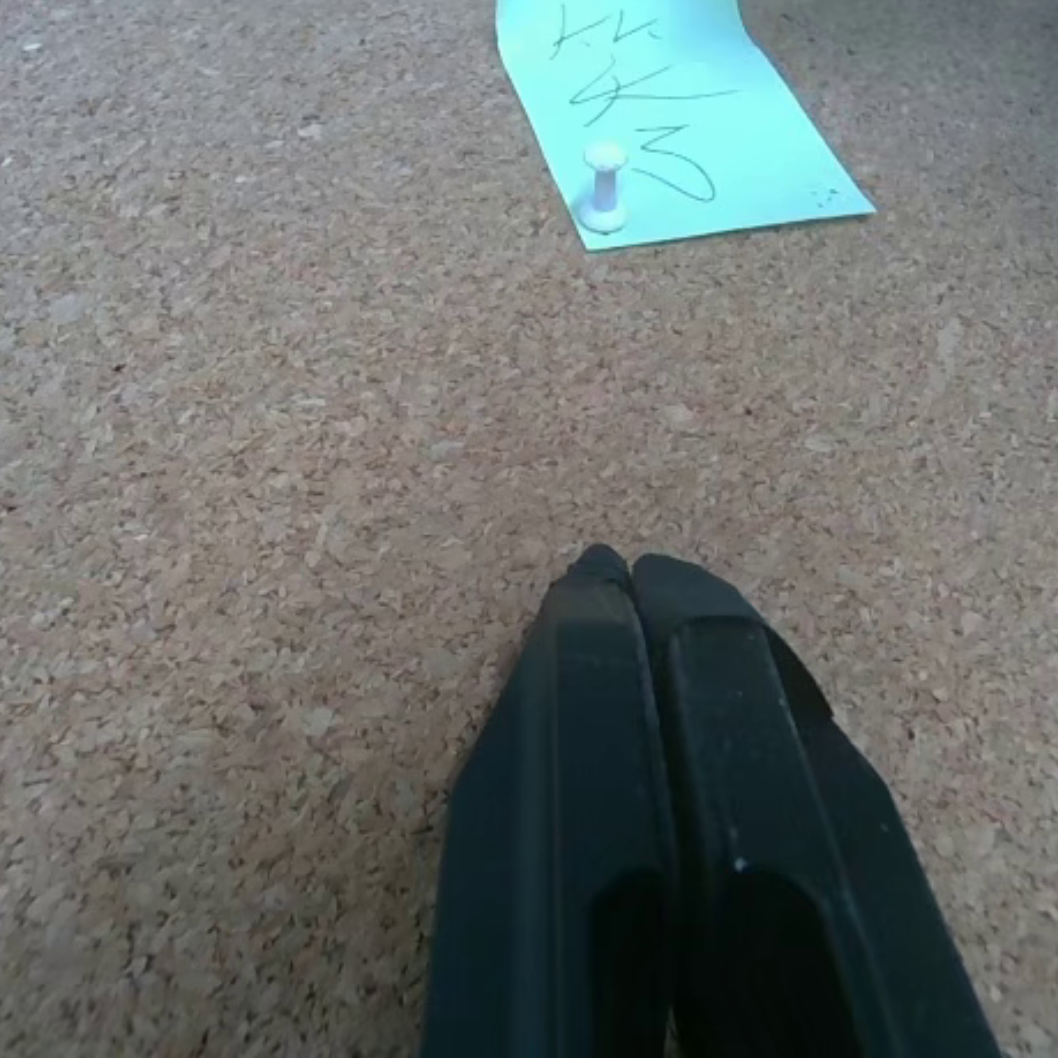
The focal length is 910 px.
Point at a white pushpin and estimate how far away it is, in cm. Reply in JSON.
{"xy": [600, 210], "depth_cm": 14.6}
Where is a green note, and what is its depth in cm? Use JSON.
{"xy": [632, 54], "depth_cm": 17.7}
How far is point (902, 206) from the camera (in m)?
0.15
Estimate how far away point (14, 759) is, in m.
0.09
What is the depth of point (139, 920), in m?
0.08
